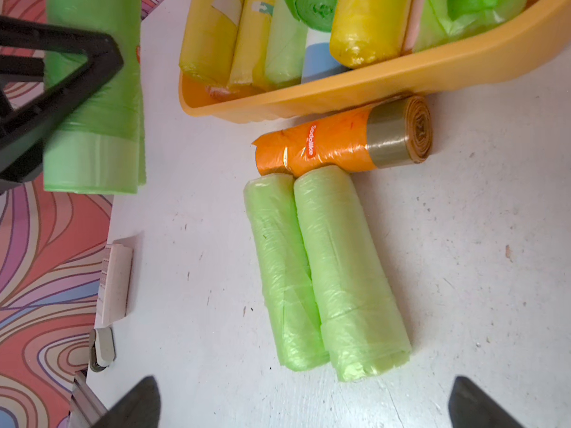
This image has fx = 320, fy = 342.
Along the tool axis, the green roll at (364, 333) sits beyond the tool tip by 83 mm.
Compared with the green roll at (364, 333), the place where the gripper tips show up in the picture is lower.
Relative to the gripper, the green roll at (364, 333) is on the right.
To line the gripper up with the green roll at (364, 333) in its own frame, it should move 36 mm to the right and 62 mm down.
